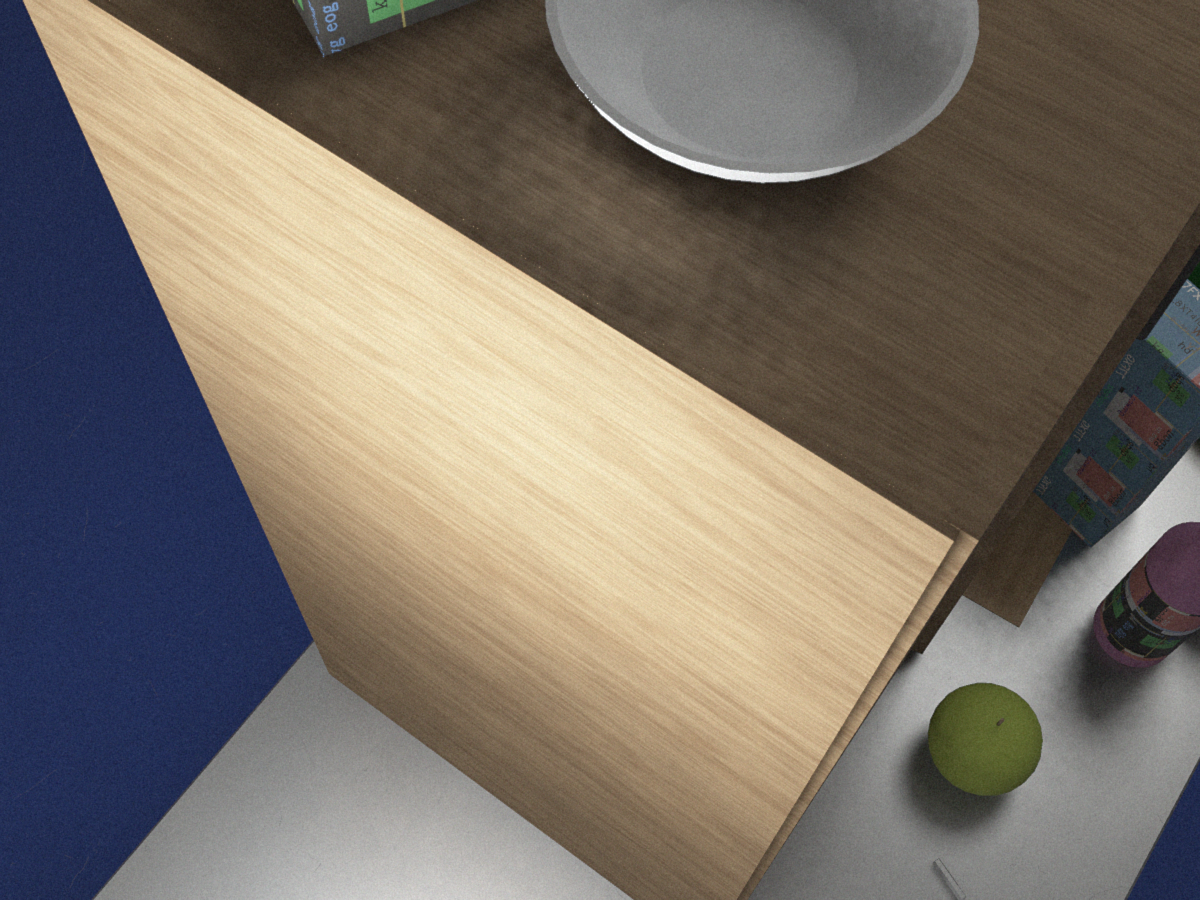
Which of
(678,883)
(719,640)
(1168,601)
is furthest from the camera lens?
(1168,601)

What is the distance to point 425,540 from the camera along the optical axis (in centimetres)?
63.6

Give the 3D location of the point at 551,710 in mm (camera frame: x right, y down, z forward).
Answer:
(-24, 131, 728)

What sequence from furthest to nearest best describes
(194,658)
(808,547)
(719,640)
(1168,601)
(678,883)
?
(194,658)
(1168,601)
(678,883)
(719,640)
(808,547)

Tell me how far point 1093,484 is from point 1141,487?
46mm

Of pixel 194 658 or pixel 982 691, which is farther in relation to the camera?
pixel 194 658

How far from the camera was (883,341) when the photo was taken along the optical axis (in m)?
0.38

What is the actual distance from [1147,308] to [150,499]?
140.0 cm

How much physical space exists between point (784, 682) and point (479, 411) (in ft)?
0.46

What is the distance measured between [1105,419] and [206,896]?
27.45 inches

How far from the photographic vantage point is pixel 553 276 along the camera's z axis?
385 millimetres

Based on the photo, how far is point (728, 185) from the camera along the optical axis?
0.40 meters

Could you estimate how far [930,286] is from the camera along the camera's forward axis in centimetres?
38.7

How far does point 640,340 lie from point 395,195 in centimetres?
8.1

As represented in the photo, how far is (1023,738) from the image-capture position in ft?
3.20

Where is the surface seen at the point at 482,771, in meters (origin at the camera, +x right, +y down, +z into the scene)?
(-0.079, 0.216, 0.971)

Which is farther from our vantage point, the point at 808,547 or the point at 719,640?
the point at 719,640

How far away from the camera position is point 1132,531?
3.678 ft

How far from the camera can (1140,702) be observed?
105.9 centimetres

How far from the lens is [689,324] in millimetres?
380

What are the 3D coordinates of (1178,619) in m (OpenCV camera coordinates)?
(0.393, 0.115, 0.984)

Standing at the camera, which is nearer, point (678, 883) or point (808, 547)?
point (808, 547)

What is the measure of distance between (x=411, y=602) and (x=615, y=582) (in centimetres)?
23.7
